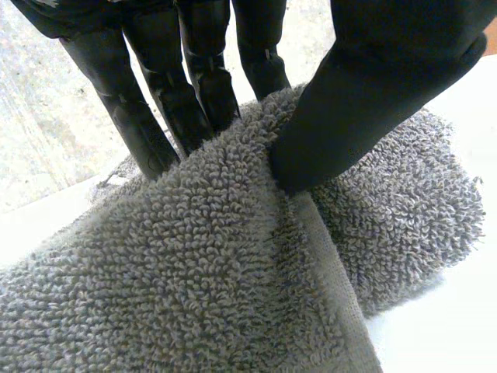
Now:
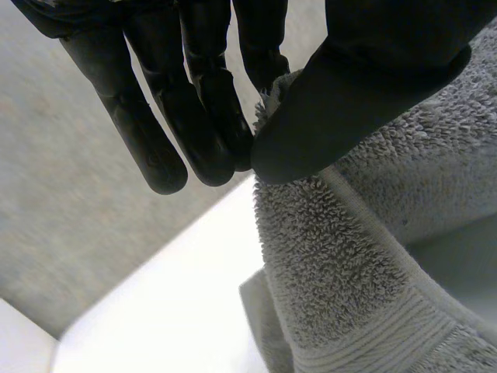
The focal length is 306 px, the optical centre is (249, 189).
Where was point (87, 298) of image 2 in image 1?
out of view
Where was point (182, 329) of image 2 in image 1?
out of view
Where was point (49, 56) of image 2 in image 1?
out of view
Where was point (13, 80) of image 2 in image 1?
out of view
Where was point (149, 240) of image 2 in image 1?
out of view
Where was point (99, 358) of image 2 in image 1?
out of view
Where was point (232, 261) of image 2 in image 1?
out of view
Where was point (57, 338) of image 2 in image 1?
out of view
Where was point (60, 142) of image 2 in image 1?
out of view
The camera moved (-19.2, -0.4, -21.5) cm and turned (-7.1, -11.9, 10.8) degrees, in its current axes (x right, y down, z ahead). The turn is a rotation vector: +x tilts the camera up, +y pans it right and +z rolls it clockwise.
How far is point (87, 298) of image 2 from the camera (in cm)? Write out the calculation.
Match in image 1: out of view, so can't triangulate
Estimated depth ≈ 70.8 cm
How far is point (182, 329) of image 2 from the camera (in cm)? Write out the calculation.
Match in image 1: out of view, so can't triangulate
Estimated depth ≈ 47.6 cm
